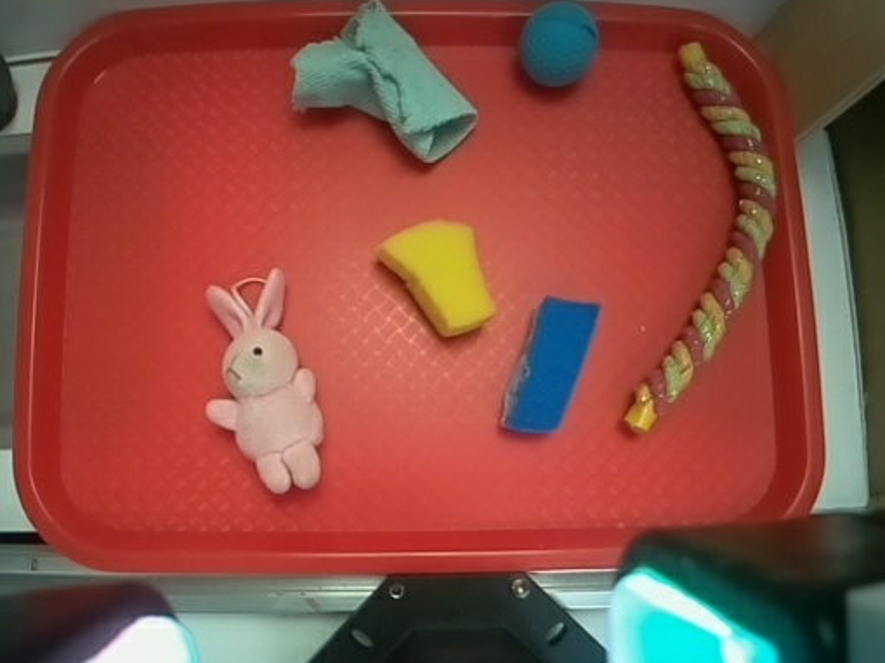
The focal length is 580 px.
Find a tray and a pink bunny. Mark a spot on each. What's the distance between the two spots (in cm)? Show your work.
Tray: at (110, 495), depth ≈ 28.2 cm
Pink bunny: at (264, 387), depth ≈ 25.7 cm
Difference in the image plane ≈ 10.0 cm
Depth difference = 28.2 - 25.7 = 2.5 cm
Distance = √(difference in the image plane² + depth difference²) = √(10.0² + 2.5²) = 10.3 cm
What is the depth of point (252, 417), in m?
0.258
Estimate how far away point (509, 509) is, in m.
0.287
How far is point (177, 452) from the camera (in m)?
0.285
